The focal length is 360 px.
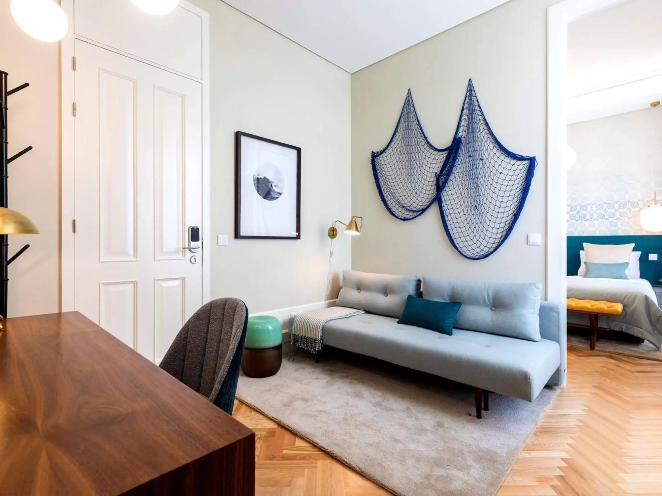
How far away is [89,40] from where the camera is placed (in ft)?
7.30

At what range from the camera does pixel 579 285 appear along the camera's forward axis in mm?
4096

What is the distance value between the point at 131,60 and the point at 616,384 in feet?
13.9

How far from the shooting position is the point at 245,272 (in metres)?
3.11

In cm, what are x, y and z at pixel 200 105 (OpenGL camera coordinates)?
(-102, 112, -278)

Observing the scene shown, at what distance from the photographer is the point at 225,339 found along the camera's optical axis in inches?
44.4

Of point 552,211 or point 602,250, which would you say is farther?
point 602,250

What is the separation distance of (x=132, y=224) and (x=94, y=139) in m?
0.58

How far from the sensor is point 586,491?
5.13ft

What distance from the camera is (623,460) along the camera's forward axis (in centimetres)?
179

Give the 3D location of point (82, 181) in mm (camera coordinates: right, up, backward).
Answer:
(-1559, 420, -2208)

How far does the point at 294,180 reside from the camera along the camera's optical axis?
11.4 ft

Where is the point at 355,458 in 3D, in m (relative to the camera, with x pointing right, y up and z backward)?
(0.12, -1.05, -1.78)

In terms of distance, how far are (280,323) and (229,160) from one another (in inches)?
56.2

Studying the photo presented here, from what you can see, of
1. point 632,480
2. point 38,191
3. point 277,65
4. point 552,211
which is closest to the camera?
point 632,480

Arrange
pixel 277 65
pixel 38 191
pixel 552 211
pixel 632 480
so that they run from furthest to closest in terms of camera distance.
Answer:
pixel 277 65 > pixel 552 211 > pixel 38 191 > pixel 632 480

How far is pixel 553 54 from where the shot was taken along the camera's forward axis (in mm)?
2718

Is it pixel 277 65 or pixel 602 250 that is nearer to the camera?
pixel 277 65

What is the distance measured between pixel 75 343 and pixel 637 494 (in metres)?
2.31

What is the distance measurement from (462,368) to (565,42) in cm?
253

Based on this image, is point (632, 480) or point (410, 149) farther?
point (410, 149)

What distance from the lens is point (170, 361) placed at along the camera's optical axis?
128cm

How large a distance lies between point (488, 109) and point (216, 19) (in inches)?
93.8
